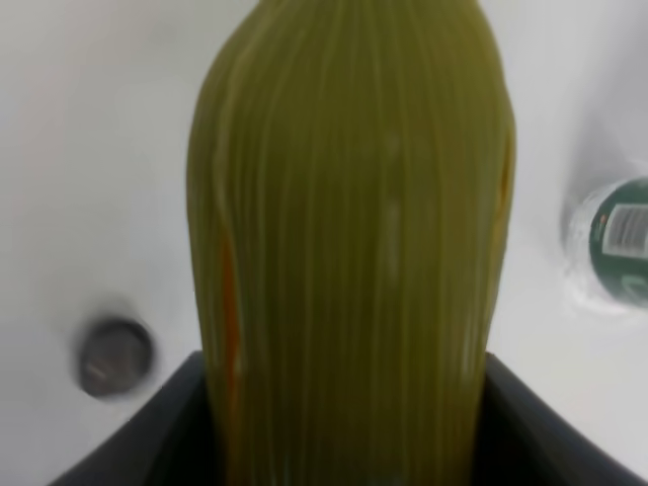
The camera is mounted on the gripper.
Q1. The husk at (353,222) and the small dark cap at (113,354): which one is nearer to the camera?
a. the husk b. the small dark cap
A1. a

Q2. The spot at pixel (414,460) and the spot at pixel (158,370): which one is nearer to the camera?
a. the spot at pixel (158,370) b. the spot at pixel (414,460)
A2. b

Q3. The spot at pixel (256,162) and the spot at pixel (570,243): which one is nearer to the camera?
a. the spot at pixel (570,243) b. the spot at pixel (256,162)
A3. b

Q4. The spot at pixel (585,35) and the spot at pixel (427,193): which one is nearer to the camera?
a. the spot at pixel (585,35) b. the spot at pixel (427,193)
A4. b

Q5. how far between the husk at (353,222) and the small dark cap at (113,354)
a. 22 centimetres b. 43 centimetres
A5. a

